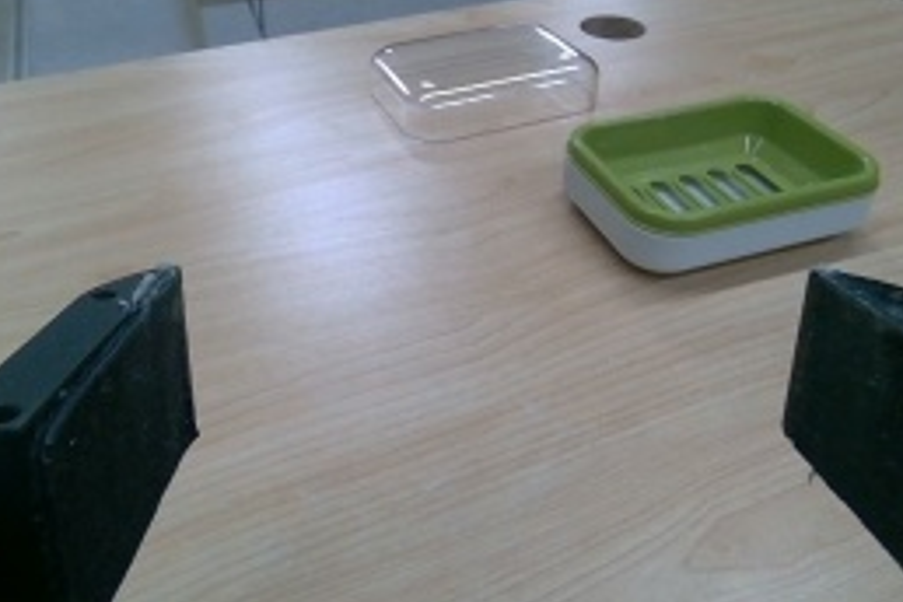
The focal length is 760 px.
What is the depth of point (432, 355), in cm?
31.1
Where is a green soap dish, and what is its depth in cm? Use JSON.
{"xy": [715, 183], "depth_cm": 38.7}
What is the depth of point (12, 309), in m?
0.34
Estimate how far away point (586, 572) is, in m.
0.24
